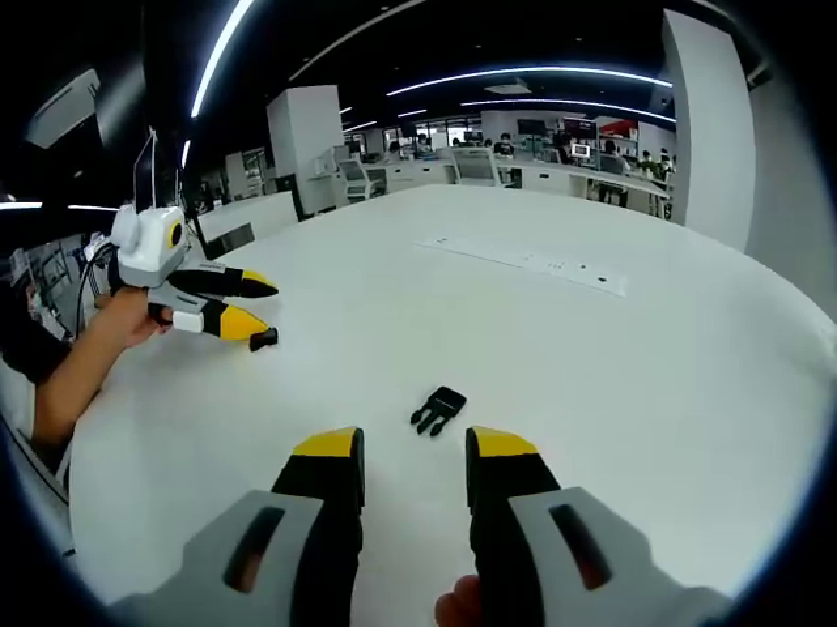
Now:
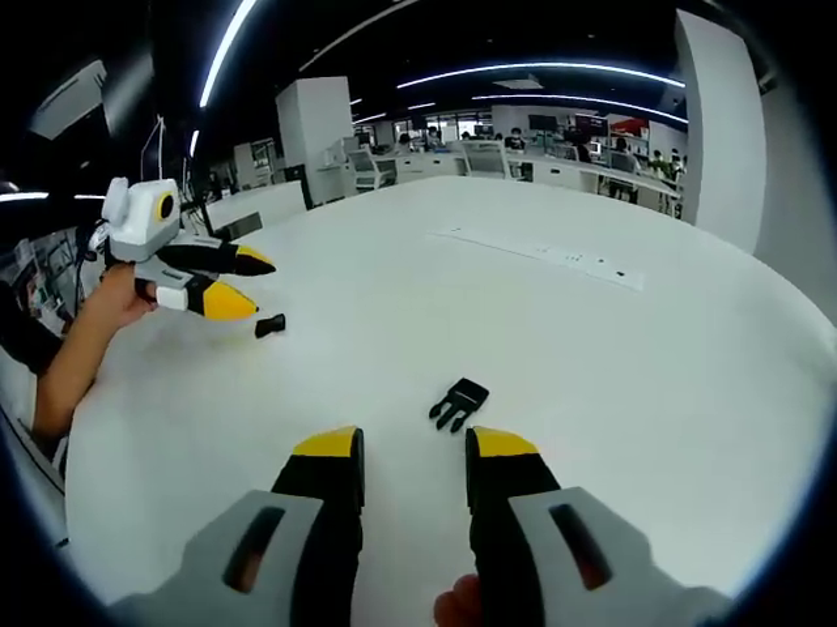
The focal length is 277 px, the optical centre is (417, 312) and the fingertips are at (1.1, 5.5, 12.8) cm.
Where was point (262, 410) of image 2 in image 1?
[259, 418]
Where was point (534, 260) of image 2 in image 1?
[517, 268]
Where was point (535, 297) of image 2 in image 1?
[517, 305]
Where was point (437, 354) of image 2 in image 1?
[423, 363]
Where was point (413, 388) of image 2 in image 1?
[400, 394]
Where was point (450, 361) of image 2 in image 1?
[435, 369]
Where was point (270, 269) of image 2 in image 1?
[272, 292]
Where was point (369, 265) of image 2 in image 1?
[358, 278]
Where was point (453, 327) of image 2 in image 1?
[436, 337]
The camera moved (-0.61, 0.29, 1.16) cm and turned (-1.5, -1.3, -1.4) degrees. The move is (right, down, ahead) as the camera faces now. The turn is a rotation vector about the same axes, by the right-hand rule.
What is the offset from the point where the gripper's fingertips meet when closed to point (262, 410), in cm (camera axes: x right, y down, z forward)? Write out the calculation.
Same point in image 1: (259, 418)
Lens distortion: too large to triangulate
Depth by eye ≈ 14.8 cm
Right of the camera ≈ -9.9 cm
Down from the camera ≈ 6.3 cm
From the fingertips = (right, down, depth) − fingertips = (-9.9, 6.3, 14.8) − (1.1, 5.5, 12.8) = (-11.0, 0.8, 2.0) cm
Is that point where the fingertips would close? no
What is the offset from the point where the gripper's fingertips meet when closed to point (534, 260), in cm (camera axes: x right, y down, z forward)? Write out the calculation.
Same point in image 1: (517, 268)
Lens distortion: small
Corrected for the turn = (517, 268) rotated by (1.5, 1.3, 1.4) degrees = (526, 263)
Shift in x = 526 − 534 = -8 px, too small to triangulate
Depth by eye ≈ 28.8 cm
Right of the camera ≈ 13.1 cm
Down from the camera ≈ -5.8 cm
From the fingertips = (right, down, depth) − fingertips = (13.1, -5.8, 28.8) − (1.1, 5.5, 12.8) = (12.0, -11.3, 16.0) cm
Is that point where the fingertips would close? no
